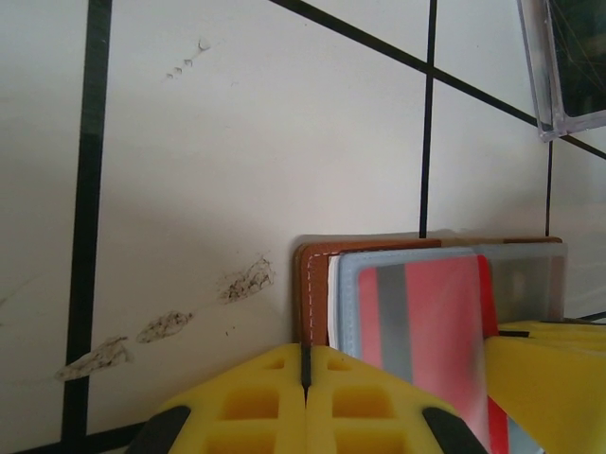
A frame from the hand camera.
If you measured from the camera, would the spot at <328, 41> or the spot at <43, 128> be closer?
the spot at <43, 128>
Which is more close to camera, the spot at <589, 255> or the red card at <431, 312>?
the red card at <431, 312>
please estimate depth for the spot at <395, 290>
4.1 inches
How far is the spot at <64, 433> to the red card at <431, 312>?
3.7 inches
what depth is the spot at <258, 113> at
3.5 inches
Looking at this photo, what's the depth of the spot at <418, 336>?
4.3 inches
Tell me how far into the scene the spot at <64, 433> sits, measured from the camera.
2.7 inches
